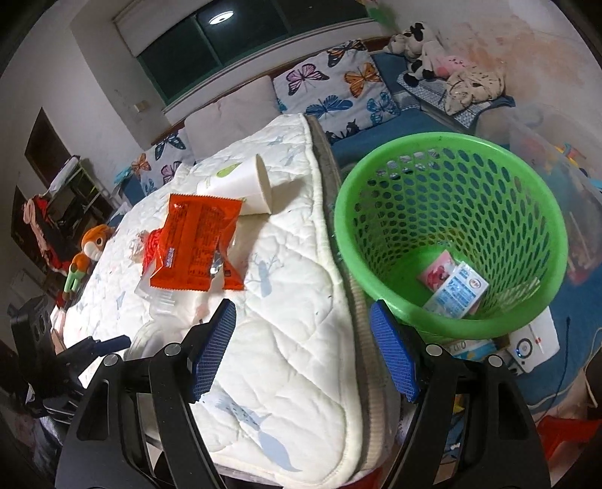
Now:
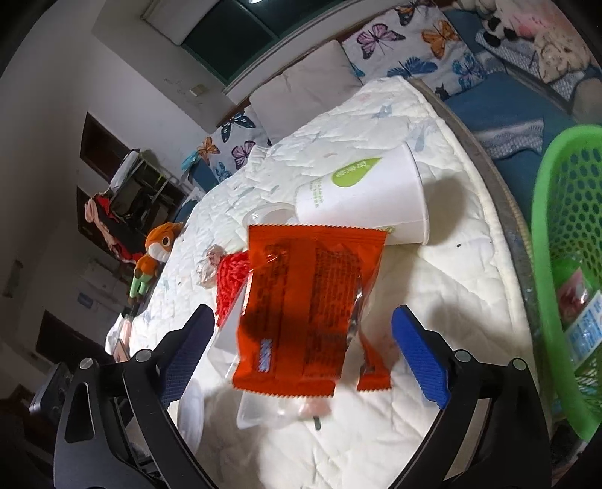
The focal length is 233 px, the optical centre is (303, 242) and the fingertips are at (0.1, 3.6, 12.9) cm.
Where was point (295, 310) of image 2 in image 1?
[187, 234]
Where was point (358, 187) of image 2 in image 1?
[228, 177]
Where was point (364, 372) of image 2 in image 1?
[225, 276]
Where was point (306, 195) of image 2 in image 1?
[202, 183]
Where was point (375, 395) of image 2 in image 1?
[234, 295]
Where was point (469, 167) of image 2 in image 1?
[314, 172]
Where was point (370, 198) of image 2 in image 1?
[233, 182]
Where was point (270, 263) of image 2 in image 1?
[179, 209]
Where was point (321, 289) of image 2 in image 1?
[202, 224]
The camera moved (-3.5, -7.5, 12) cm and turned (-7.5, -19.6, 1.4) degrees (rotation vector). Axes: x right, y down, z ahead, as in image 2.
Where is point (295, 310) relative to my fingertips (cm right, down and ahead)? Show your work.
Same point in image 1: (187, 234)
Lens distortion: small
Corrected for the turn = (187, 234) rotated by (7.5, 19.6, -1.4) degrees = (274, 207)
Disparity in y = 207 − 310 = -103 px
Pixels from centre = 207 − 242 = -35 px
Depth = (focal length × move down − pixels from centre × move ahead) / disparity = (233 × (-7.5) − (-35) × 12) / (-103) = (-1747.5 − (-420)) / (-103) = -1327.5 / (-103) = 12.9 cm
Right of the camera = (x − centre x) × depth / focal length = (295 − 303) × 12.9 / 233 = -0.4 cm
Down from the camera = (y − centre y) × depth / focal length = (310 − 242) × 12.9 / 233 = 3.8 cm
Offset = (right, down, depth) − fingertips = (-0.4, 3.8, 12.9) − (0.1, 3.6, 12.9) = (-0.5, 0.2, 0.0) cm
Between the fingers? yes
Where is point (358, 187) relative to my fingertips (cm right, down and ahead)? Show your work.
Same point in image 1: (228, 177)
Lens distortion: too large to triangulate
Estimated depth ≈ 13.4 cm
Right of the camera ≈ 3.3 cm
Down from the camera ≈ -3.3 cm
Offset = (right, down, depth) − fingertips = (3.3, -3.3, 13.4) − (0.1, 3.6, 12.9) = (3.2, -6.9, 0.5) cm
Between the fingers? no
